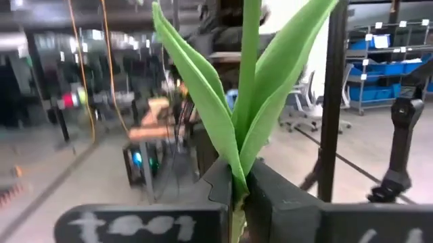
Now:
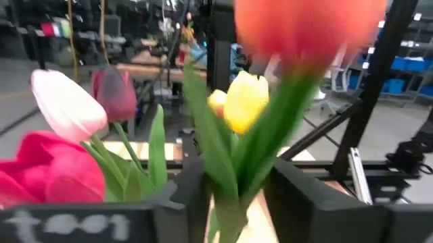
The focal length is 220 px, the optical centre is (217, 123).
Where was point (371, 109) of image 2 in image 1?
[331, 174]
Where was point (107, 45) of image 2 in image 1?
[118, 103]
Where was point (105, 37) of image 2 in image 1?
[116, 97]
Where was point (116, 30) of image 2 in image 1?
[125, 86]
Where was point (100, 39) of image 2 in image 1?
[112, 101]
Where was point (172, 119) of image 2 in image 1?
[185, 166]
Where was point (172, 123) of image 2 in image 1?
[187, 170]
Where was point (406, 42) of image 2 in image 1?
[398, 49]
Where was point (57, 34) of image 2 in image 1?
[76, 103]
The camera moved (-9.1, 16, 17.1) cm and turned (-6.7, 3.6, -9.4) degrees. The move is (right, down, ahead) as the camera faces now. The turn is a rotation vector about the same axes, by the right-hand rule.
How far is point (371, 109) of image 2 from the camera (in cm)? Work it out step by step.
Match in image 1: (331, 174)
Lens distortion: small
Without the rotation = (331, 174) rotated by (6.7, -3.6, 9.4) degrees = (304, 162)
Shift in x = 304 - 371 = -67 px
Pixels from centre = 304 - 217 = 87 px
Depth = (focal length * move right - pixels from centre * move ahead) / shift = (220 * (-9.1) - 87 * 17.1) / (-67) = (-2002 - 1487.7) / (-67) = -3489.7 / (-67) = 52.1 cm
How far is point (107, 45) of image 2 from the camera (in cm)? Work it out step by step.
Match in image 1: (118, 103)
Lens distortion: small
Without the rotation = (118, 103) rotated by (6.7, -3.6, 9.4) degrees = (106, 58)
Shift in y = 58 - 45 = 13 px
Pixels from centre = 58 - 123 = -65 px
Depth = (focal length * move down - pixels from centre * move ahead) / shift = (220 * 16 - (-65) * 17.1) / 13 = (3520 - (-1111.5)) / 13 = 4631.5 / 13 = 356.3 cm
